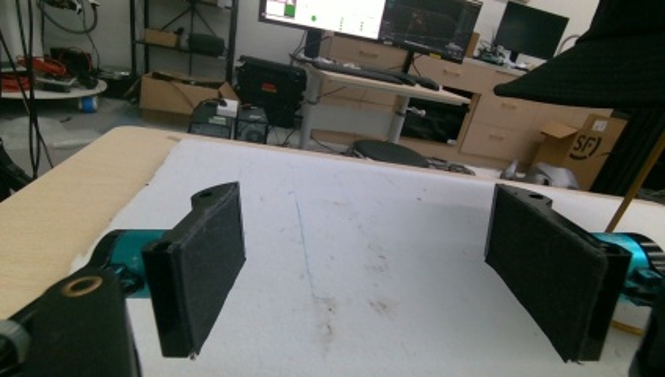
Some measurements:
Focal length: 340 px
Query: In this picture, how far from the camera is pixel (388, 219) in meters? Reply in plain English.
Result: 0.331m, roughly.
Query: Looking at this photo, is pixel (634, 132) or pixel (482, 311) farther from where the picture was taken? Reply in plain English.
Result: That would be pixel (634, 132).
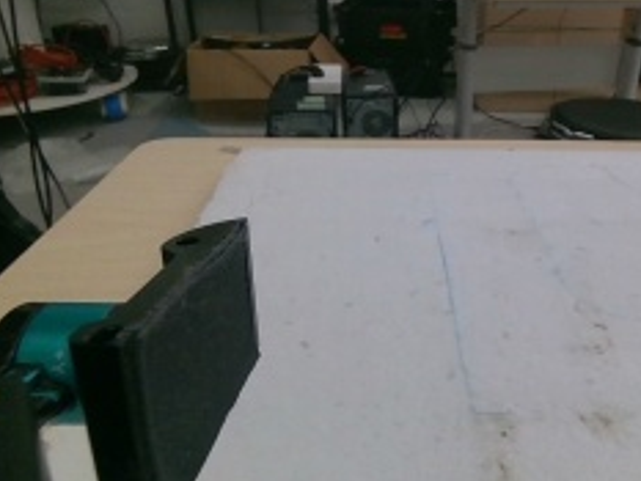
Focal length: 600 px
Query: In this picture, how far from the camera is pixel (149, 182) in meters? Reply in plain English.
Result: 0.429m, roughly.
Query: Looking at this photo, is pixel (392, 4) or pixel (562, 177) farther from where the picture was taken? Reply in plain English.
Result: That would be pixel (392, 4).
